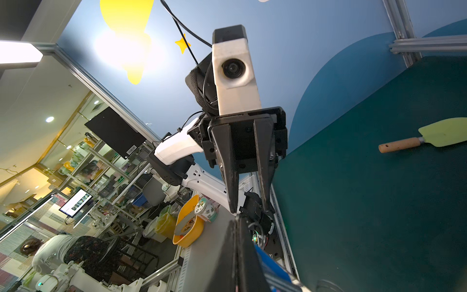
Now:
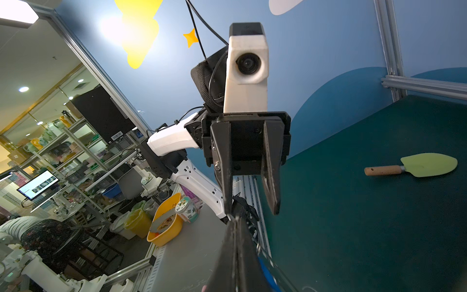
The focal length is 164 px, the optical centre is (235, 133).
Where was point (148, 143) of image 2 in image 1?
[155, 154]
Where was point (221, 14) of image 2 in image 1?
[208, 14]
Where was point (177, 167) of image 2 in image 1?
[186, 173]
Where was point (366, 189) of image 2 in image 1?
[382, 168]
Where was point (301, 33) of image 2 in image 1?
[293, 15]
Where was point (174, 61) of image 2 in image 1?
[170, 70]
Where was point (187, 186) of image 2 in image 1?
[198, 189]
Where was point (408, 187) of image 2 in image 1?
[430, 159]
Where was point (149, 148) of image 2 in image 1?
[157, 158]
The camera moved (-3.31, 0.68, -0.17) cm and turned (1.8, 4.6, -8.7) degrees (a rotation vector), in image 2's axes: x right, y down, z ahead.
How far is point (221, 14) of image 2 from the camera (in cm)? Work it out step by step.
Match in image 1: (208, 14)
Lens distortion: small, but non-square pixels can throw off triangulation
Depth ≈ 59.3 cm
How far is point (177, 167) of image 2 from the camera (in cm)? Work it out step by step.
Match in image 1: (186, 173)
Lens distortion: small
Without the rotation = (186, 173) rotated by (-1.8, -4.6, 8.7) degrees = (165, 171)
Disparity in x = 165 − 177 = -12 px
Pixels from centre = 165 − 235 = -70 px
Depth = (focal length × move right − pixels from centre × move ahead) ÷ disparity = (164 × (-3.31) − (-70) × (-0.17)) ÷ (-12) = (-542.84 − 11.9) ÷ (-12) = -554.74 ÷ (-12) = 46.2 cm
